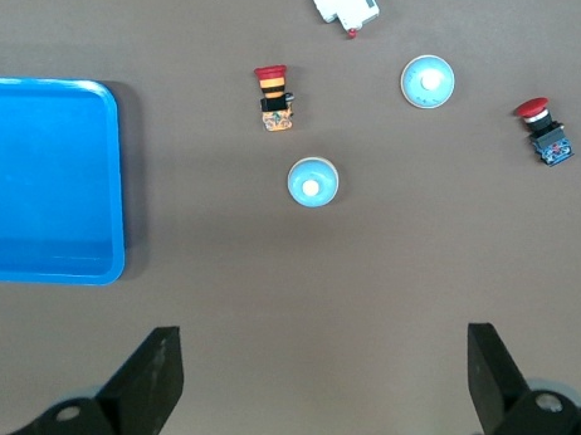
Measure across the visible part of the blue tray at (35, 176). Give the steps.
Real size ≈ 26.0 cm
Edges: (37, 79), (37, 280)
Apparent size = 280 - 79 = 201 px
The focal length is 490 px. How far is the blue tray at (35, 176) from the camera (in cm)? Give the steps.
Distance from the camera = focal length * real size / apparent size = 490 * 26.0 / 201 = 63.4 cm
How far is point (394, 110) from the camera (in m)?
0.61
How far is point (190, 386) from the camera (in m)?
0.68
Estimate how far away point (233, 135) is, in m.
0.62
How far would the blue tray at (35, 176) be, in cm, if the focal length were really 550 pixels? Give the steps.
Distance from the camera = focal length * real size / apparent size = 550 * 26.0 / 201 = 71.1 cm
